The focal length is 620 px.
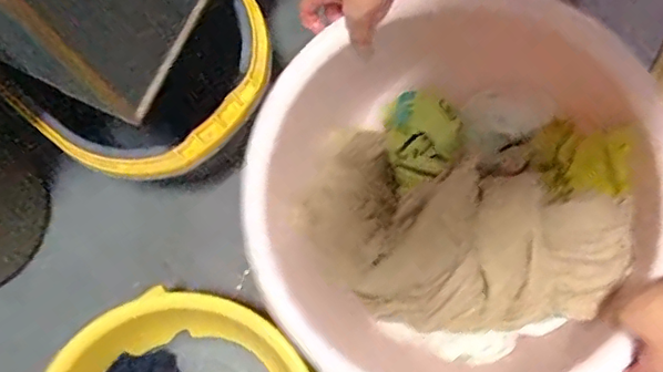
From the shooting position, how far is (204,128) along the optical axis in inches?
24.14

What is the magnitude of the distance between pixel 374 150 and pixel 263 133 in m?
0.13

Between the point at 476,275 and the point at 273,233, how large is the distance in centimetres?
21.0

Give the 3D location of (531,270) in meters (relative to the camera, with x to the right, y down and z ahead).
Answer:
(0.171, 0.072, 0.531)

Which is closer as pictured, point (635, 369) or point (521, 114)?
point (635, 369)

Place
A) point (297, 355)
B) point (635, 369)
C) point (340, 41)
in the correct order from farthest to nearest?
point (297, 355) > point (340, 41) > point (635, 369)

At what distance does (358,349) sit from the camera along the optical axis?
61.7 centimetres

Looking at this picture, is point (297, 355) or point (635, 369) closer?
point (635, 369)

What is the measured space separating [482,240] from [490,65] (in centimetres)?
18.8

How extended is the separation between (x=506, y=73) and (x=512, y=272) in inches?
7.95

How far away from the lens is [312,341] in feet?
2.06

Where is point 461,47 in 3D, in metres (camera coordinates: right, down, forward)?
(0.131, -0.140, 0.625)

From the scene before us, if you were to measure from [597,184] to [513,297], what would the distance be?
127 mm

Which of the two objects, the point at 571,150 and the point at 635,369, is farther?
the point at 571,150

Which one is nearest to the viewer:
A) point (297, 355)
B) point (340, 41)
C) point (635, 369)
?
point (635, 369)

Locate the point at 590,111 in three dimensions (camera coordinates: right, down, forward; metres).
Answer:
(0.239, -0.069, 0.572)

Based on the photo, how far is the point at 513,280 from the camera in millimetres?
534

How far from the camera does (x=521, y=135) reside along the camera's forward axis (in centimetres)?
59.9

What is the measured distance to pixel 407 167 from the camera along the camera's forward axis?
1.982ft

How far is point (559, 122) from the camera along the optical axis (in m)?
0.58

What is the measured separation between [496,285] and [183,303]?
1.037ft

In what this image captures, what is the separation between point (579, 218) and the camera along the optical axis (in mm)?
516

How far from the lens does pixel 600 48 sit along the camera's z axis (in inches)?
22.56
